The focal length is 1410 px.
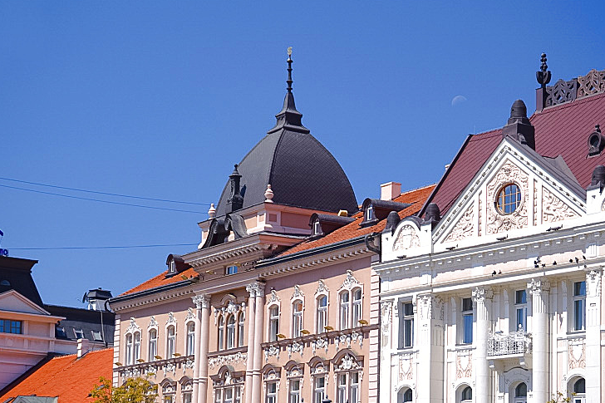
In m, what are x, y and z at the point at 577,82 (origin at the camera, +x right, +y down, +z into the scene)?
(10.49, -4.53, 53.58)

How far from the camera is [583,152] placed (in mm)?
49826

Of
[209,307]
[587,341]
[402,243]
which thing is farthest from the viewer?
[209,307]

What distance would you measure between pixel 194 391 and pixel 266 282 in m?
7.29

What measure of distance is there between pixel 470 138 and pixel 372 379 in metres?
10.5

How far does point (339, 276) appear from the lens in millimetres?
57889

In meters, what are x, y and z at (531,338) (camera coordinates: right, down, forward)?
(7.75, 4.64, 47.67)

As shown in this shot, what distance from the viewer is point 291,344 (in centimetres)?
6014

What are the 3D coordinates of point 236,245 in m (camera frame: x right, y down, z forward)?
(-2.98, 1.99, 63.57)

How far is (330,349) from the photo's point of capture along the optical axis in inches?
2275

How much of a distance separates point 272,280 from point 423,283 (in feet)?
37.4

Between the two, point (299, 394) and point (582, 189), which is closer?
point (582, 189)

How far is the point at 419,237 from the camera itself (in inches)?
2088

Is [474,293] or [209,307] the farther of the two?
[209,307]

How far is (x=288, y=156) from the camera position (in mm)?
66930

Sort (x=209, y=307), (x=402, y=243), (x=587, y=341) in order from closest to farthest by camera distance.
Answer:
(x=587, y=341), (x=402, y=243), (x=209, y=307)

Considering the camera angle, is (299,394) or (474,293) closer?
(474,293)

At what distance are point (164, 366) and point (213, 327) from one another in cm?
482

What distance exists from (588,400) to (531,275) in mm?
4880

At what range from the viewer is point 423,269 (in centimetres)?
5258

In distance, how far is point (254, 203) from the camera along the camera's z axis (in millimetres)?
65770

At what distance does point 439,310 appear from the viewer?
170 feet

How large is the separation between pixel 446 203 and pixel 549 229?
7.59 m
